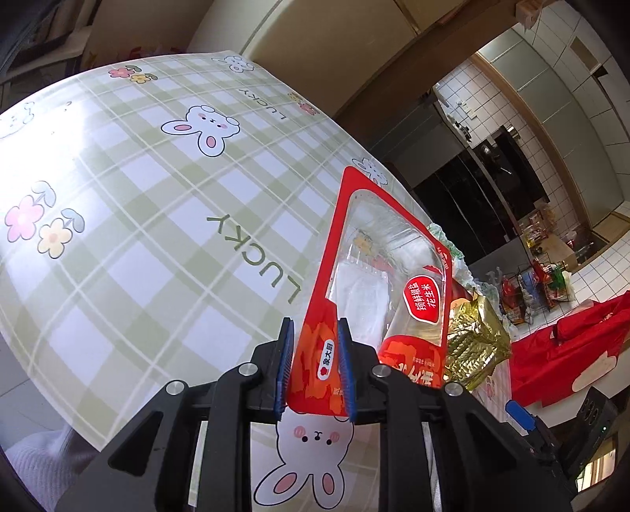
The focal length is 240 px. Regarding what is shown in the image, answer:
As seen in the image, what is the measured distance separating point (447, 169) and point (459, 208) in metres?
0.363

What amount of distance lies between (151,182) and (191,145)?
6.6 centimetres

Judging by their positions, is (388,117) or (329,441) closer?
(329,441)

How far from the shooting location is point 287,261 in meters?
0.200

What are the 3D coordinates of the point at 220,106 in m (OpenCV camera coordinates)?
(-0.119, -0.197, 0.247)

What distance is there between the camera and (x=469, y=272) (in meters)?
0.321

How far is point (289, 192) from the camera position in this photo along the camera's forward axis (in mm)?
245

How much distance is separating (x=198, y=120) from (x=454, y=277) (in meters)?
0.374

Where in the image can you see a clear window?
(378, 276)

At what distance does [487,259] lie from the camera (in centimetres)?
176.9

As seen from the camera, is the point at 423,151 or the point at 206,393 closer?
the point at 206,393

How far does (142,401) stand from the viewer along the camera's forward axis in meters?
0.090

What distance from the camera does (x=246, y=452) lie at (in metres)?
0.047

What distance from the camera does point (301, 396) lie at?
8.9 cm

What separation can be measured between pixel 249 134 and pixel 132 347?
25.1cm

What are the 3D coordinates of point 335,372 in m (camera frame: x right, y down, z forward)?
(0.010, 0.050, 0.101)

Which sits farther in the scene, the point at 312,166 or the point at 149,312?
the point at 312,166

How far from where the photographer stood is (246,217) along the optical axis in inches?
7.66
